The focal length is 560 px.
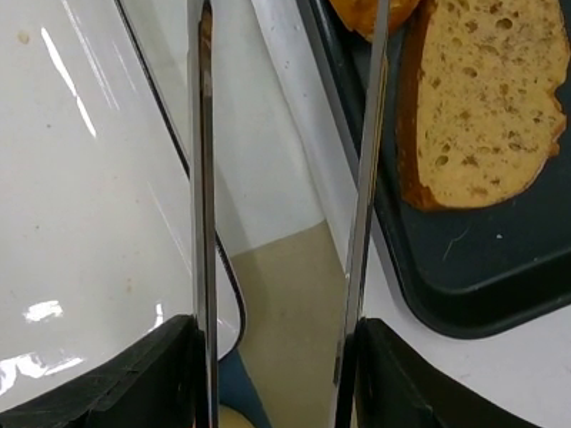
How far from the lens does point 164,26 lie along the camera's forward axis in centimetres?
22.6

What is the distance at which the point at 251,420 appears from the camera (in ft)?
0.871

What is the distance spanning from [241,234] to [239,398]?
8.1 centimetres

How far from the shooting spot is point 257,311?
25.4cm

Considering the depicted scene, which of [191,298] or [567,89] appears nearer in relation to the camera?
[191,298]

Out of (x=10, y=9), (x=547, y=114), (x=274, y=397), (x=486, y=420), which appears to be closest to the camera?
(x=486, y=420)

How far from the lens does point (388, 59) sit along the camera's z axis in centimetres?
24.9

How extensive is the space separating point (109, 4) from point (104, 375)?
6.39 inches

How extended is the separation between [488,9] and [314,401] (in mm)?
191

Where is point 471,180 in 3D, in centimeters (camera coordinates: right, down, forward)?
(8.1, -1.4, 24.2)

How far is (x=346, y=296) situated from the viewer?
25.5 cm

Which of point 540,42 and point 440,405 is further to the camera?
point 540,42

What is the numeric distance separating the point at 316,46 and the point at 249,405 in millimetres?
167

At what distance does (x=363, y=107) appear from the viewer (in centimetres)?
25.3

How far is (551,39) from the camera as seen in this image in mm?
235

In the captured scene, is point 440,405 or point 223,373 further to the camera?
point 223,373

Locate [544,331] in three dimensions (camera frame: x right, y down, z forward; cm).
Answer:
(13.6, 6.2, 28.7)

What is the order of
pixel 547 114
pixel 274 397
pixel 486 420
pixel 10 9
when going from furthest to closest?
1. pixel 274 397
2. pixel 547 114
3. pixel 10 9
4. pixel 486 420

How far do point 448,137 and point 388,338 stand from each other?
13.7cm

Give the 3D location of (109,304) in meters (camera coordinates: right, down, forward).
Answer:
(-0.076, 0.039, 0.240)

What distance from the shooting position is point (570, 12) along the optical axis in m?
0.258

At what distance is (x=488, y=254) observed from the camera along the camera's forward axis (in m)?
0.274
